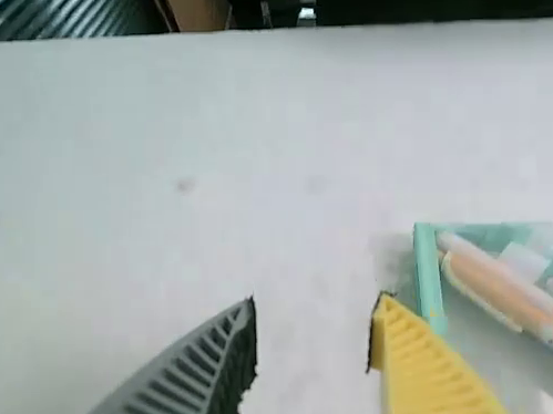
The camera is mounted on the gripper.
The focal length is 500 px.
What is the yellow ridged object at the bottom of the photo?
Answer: It appears to be one of the gripper's fingers.
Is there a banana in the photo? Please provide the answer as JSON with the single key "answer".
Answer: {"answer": "no"}
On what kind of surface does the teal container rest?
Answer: A plain white tabletop
What margin of depth does the table at 266,111 have over point 471,382? Answer in a sentence.
Answer: Along the viewing axis, the table at 266,111 lies beyond point 471,382 by 0.29 m.
From point 397,247, how far is the table at 266,111? Answer in a sentence.
Answer: The vector from point 397,247 to the table at 266,111 has a length of 0.16 m.
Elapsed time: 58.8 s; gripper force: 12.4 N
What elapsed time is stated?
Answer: 58.8 s
Depth to point 397,247, please. Tell me briefly.
Answer: Along the camera's viewing axis, point 397,247 is 0.29 m out.
